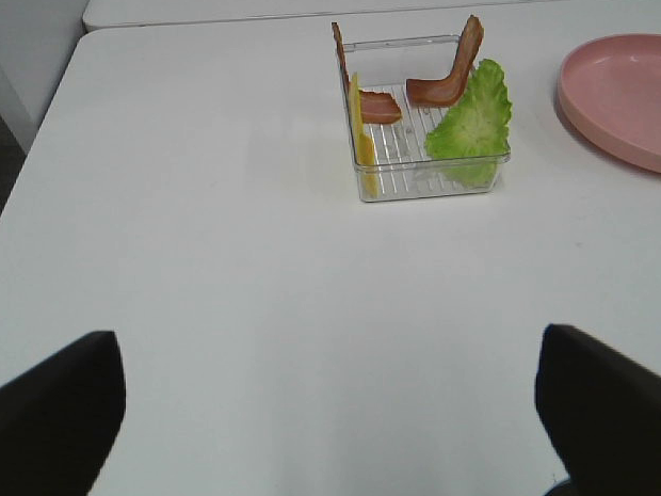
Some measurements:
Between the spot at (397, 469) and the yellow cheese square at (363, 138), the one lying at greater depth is the yellow cheese square at (363, 138).
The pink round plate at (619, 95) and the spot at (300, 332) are 424 mm apart.
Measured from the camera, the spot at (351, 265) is 436 mm away.
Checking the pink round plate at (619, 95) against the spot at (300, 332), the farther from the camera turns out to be the pink round plate at (619, 95).
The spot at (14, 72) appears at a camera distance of 534 mm.
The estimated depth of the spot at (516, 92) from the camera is 569 mm.
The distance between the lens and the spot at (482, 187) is 472 mm.
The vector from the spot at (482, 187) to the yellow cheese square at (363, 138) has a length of 116 mm.
